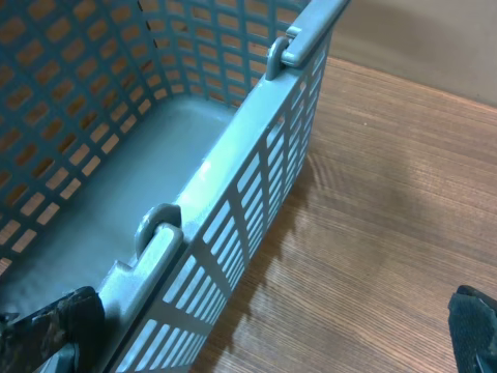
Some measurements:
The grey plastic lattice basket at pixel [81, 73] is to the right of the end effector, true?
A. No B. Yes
A. No
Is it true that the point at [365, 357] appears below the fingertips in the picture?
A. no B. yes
B. yes
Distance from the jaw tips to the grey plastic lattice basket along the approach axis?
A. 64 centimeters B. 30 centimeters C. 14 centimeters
B. 30 centimeters
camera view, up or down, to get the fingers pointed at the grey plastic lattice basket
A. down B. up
B. up
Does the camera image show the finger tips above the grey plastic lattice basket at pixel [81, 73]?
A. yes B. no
B. no
